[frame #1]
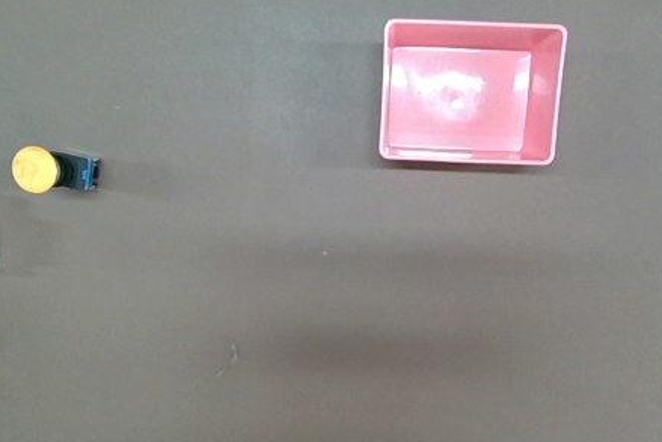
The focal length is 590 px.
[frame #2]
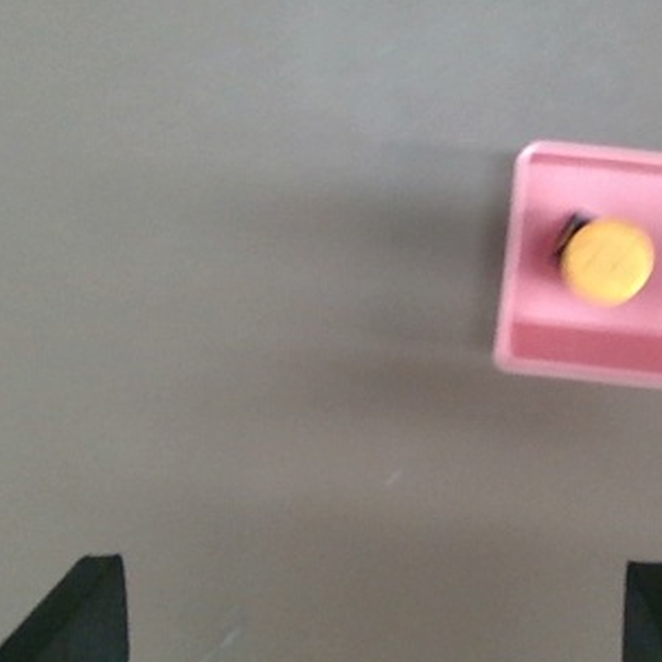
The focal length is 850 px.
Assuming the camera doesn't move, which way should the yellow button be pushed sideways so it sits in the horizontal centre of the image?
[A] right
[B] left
B
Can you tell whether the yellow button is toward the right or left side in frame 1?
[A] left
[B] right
A
